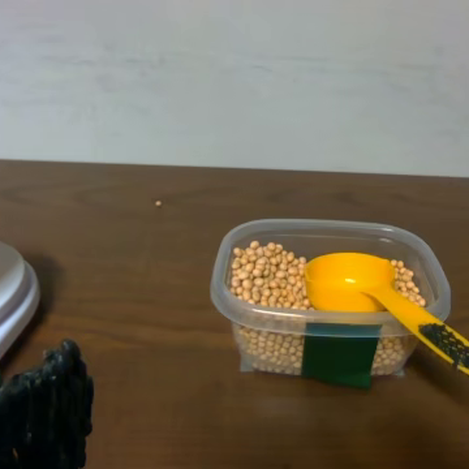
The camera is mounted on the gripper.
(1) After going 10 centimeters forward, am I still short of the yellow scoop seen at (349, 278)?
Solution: yes
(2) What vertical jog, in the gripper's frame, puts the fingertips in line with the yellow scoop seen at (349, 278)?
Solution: down: 9.0 centimeters
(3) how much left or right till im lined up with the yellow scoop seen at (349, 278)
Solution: right: 4.4 centimeters
